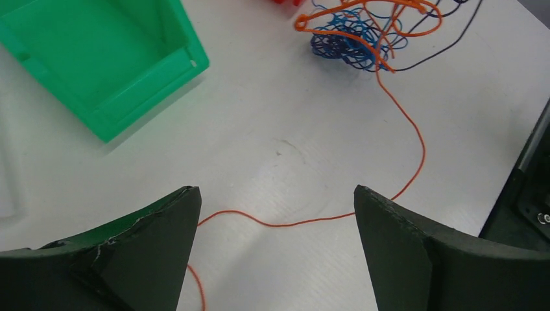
With respect to the gripper tips, the lateral displacement of the green bin at (97,58) is 17.9 centimetres to the left.
Along the gripper's pointing direction, the green bin at (97,58) lies ahead of the fingertips by 17.4 centimetres.
